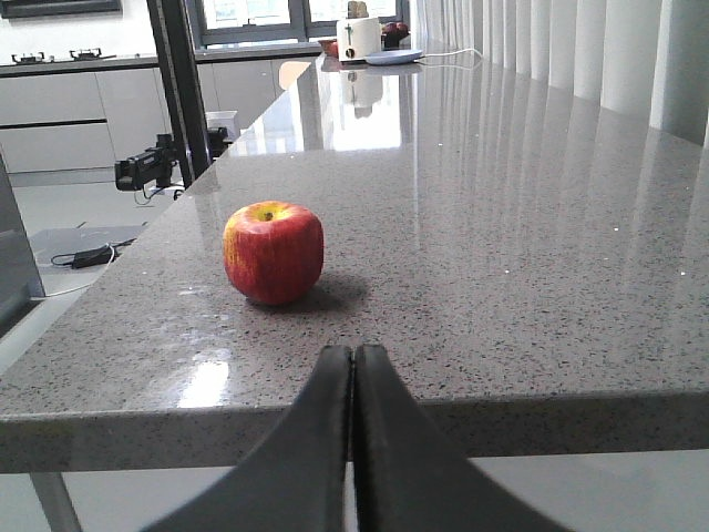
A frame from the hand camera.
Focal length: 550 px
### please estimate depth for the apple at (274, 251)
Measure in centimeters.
around 35.7 centimeters

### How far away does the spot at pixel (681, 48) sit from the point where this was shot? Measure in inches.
around 29.7 inches

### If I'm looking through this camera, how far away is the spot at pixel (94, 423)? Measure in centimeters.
around 28.9 centimeters

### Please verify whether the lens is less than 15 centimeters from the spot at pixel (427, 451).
yes

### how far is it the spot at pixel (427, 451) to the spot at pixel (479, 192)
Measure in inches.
around 21.4 inches

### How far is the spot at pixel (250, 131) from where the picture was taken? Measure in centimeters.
around 97.4 centimeters

